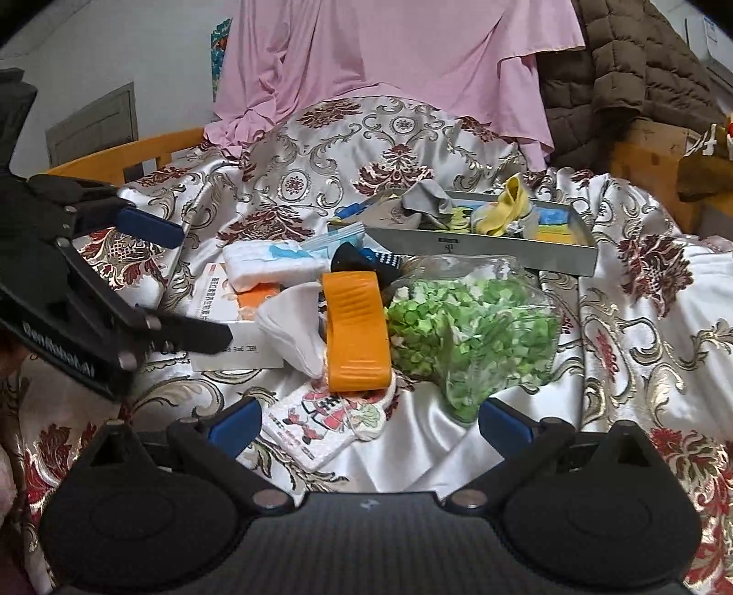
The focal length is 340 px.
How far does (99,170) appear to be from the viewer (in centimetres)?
47.5

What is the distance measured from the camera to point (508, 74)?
636mm

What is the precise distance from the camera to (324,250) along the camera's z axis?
1.069 ft

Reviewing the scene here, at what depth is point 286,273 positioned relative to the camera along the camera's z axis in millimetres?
271

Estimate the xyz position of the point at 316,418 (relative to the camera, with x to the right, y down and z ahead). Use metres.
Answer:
(-0.034, 0.063, 0.206)

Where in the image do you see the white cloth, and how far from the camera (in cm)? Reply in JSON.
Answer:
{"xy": [292, 331], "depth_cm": 21.8}

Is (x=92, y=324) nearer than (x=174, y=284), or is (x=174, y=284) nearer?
(x=92, y=324)

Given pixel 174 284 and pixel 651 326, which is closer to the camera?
pixel 651 326

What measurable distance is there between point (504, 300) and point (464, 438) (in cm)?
12.3

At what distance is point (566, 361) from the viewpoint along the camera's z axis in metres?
0.226

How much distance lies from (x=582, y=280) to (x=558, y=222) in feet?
0.754

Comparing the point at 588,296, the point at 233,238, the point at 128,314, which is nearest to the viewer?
the point at 128,314

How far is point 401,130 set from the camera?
0.665m

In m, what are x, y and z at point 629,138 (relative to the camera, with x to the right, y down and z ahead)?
(0.575, -0.401, 0.509)

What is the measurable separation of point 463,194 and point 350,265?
420 mm

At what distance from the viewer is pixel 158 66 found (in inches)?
38.05

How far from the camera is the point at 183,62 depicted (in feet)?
3.175

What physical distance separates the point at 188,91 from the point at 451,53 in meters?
1.063
